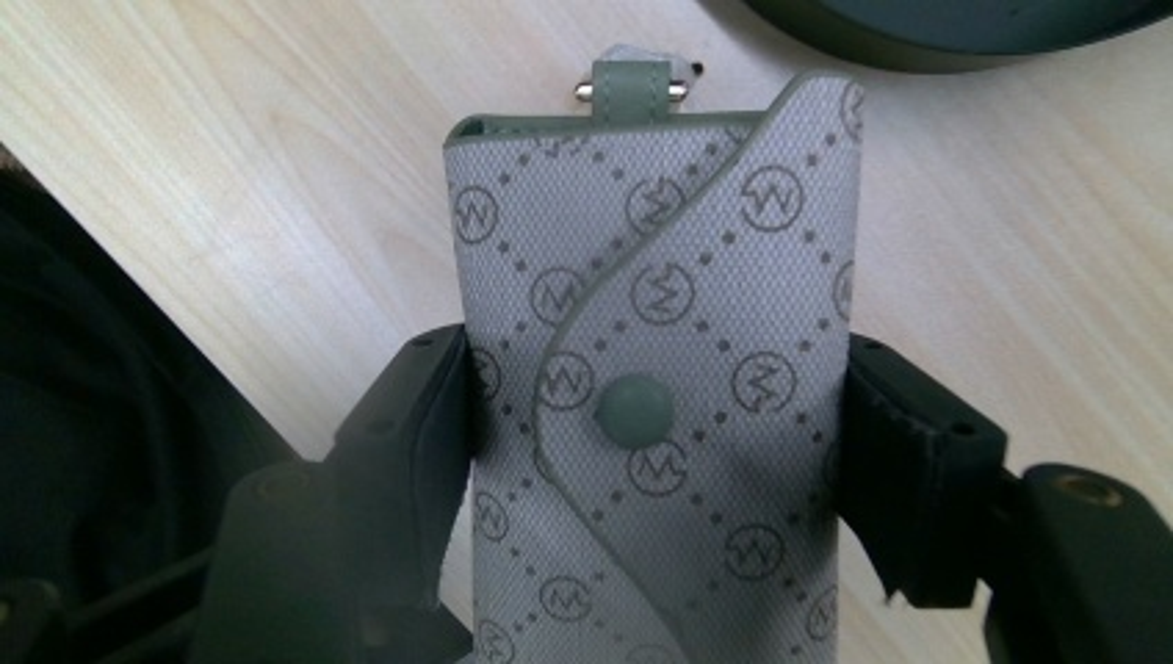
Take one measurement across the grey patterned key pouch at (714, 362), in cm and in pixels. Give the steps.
Physical size ≈ 5.2 cm
Endpoints: (474, 362), (845, 362)
Size in the image = 845 - 474 = 371 px
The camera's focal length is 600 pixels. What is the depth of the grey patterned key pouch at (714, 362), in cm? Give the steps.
Distance from the camera = focal length × physical size / size in the image = 600 × 5.2 / 371 = 8.4 cm
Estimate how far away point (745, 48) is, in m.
0.148
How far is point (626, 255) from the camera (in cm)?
7.8
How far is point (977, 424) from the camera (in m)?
0.068
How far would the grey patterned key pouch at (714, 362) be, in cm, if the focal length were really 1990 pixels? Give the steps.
Distance from the camera = focal length × physical size / size in the image = 1990 × 5.2 / 371 = 27.9 cm
